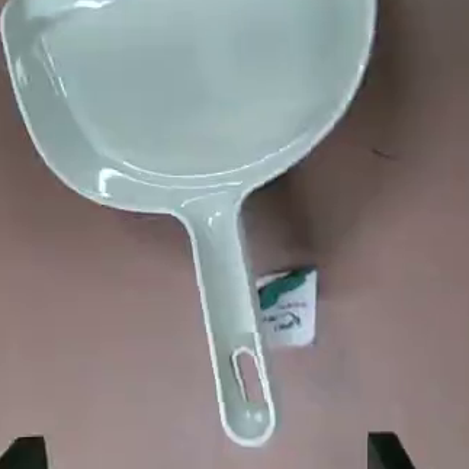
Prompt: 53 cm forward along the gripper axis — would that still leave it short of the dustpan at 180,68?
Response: no

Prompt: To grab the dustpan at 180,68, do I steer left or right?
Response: Left, no doubt.

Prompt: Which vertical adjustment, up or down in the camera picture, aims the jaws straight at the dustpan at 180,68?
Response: Move up in the image.

